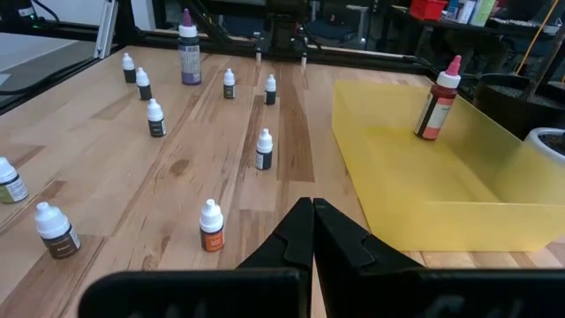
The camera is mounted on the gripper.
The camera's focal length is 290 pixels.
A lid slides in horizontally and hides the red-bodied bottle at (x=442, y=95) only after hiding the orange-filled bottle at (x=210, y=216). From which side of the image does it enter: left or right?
left
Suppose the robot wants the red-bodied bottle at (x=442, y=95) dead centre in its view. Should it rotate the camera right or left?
right
